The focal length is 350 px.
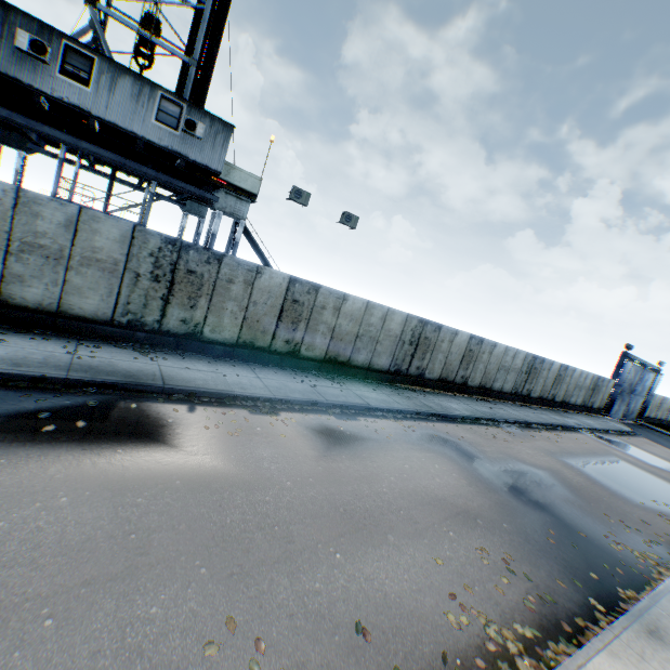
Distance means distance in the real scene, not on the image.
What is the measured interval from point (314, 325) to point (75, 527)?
32.4 ft

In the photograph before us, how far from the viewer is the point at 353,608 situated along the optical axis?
4369 millimetres

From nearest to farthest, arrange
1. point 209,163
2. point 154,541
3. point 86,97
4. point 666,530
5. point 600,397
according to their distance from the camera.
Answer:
point 154,541 → point 666,530 → point 86,97 → point 209,163 → point 600,397

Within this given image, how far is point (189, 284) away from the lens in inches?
425

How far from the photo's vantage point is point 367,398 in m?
12.8

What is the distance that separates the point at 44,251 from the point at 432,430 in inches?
497

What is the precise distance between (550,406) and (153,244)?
90.6 ft

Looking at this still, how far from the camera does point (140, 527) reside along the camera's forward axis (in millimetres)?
4544

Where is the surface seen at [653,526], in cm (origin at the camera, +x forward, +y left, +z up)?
(1016, -940, -566)

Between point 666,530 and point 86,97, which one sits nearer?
point 666,530

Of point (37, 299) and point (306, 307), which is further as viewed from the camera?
point (306, 307)

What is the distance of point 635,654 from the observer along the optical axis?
484 centimetres

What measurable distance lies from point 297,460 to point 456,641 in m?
4.00

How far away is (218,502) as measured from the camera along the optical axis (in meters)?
5.43

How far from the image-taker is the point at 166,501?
512cm

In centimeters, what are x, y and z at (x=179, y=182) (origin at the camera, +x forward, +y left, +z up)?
(1409, 632, 619)

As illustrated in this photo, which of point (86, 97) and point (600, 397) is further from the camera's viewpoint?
point (600, 397)

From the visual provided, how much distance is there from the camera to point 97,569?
3846 millimetres

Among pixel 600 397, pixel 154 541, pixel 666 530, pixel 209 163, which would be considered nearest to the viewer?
pixel 154 541

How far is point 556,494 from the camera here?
1022cm

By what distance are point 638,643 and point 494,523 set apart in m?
2.65

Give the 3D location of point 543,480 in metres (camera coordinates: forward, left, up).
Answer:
(11.03, -6.68, -4.64)

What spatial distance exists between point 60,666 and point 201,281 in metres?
9.33
